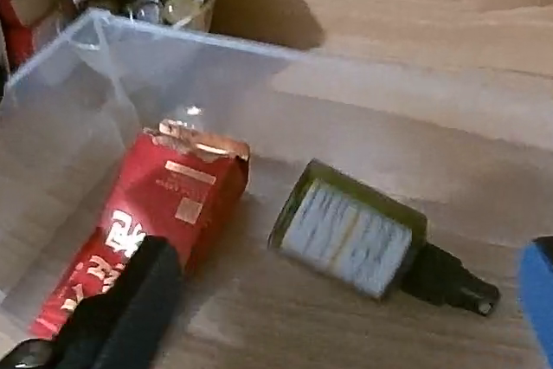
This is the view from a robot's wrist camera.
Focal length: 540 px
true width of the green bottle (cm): 4
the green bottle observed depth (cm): 20
